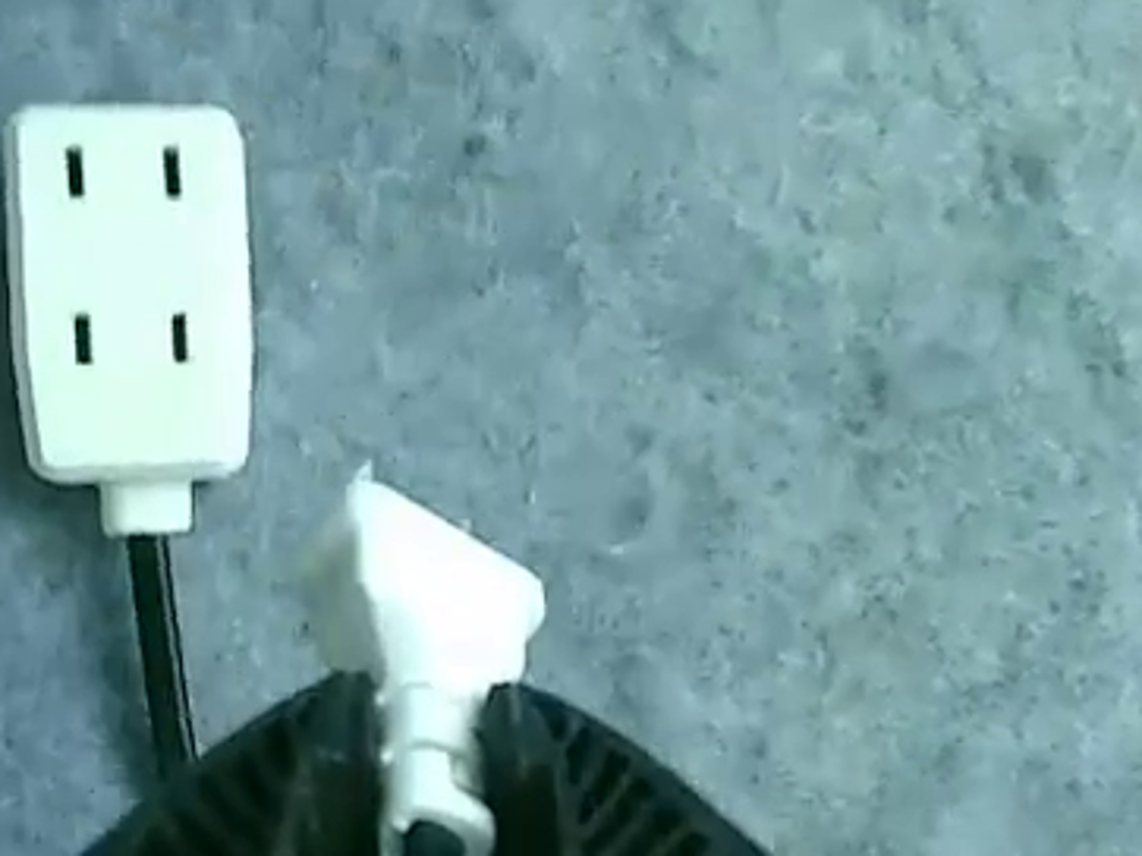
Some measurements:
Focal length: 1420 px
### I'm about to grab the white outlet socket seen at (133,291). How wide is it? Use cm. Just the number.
2.9

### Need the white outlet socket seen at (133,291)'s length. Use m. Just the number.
0.048

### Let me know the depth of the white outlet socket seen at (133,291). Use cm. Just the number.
17.9

